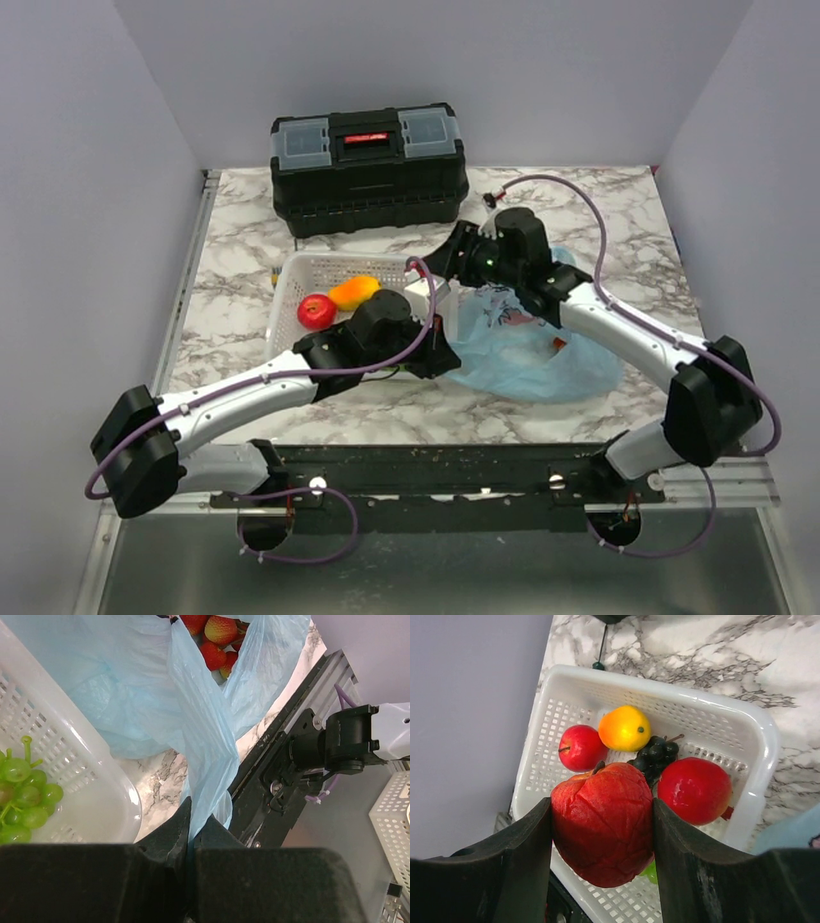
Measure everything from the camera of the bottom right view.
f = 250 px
Operator: The wrinkled red apple at (602,830) less wide than 80 mm?
Robot: yep
Operator: Which is nearest the camera out of the small red apple at (581,746) and the basket at (759,743)?
Robot: the basket
Operator: Looking at this photo, is the round red fruit at (695,789) or the wrinkled red apple at (602,830) farther from where the picture was taken?
Robot: the round red fruit
Operator: Give an estimate of the distance between the orange-yellow fruit at (625,728) and the wrinkled red apple at (602,830).
Robot: 208 mm
